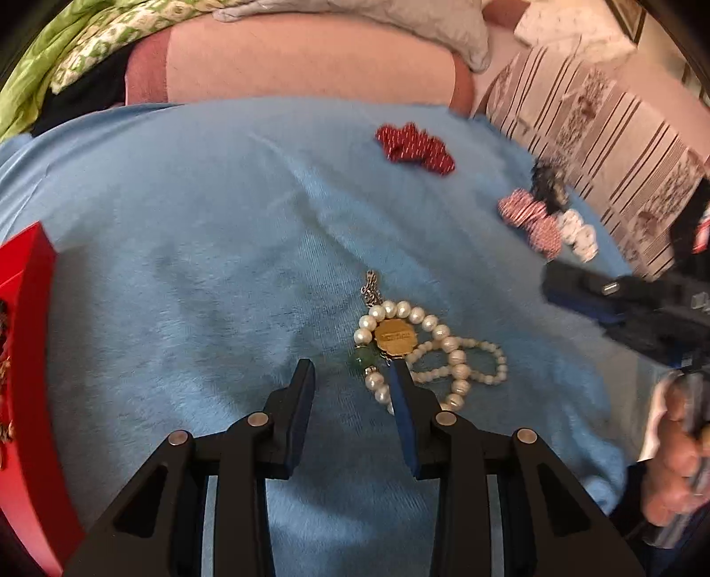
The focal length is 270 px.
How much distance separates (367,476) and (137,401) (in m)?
0.117

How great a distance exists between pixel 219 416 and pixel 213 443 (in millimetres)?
43

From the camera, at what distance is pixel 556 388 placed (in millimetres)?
155

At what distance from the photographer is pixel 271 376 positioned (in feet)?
0.407

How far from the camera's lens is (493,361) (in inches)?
6.28

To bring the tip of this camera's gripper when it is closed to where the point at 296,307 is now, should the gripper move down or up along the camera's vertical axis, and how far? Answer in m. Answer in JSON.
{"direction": "up", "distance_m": 0.029}

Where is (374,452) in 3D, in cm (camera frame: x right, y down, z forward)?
(1.0, 7.3, 11.3)

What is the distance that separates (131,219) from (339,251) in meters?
0.169

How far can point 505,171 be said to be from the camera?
0.375 metres

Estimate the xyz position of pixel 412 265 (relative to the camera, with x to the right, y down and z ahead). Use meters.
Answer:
(0.043, -0.023, 0.192)

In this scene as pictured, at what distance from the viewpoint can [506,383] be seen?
0.496ft

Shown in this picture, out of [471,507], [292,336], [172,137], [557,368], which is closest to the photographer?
[471,507]

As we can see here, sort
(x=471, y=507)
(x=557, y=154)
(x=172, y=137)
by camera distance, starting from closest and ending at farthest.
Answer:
(x=471, y=507) < (x=172, y=137) < (x=557, y=154)

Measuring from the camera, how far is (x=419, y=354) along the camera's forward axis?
0.150 m

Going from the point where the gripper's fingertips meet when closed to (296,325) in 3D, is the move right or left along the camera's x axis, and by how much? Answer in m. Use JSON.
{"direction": "left", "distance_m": 0.030}

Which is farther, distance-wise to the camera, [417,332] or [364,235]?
[364,235]

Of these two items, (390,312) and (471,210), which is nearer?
(390,312)

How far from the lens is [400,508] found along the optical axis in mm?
96

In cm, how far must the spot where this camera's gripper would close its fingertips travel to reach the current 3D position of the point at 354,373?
0.8

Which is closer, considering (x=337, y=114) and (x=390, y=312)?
(x=390, y=312)

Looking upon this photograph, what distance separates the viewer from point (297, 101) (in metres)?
0.362

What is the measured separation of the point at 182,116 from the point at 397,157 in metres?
0.314

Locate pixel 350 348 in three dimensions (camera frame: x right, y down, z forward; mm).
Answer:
(-1, 28, 145)

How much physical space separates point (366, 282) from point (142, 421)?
0.505 feet

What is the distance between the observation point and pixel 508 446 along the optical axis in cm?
6.1

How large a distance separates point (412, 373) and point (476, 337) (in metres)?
0.058

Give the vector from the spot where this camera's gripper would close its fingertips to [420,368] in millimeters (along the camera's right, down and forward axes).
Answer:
(38, 5, 16)
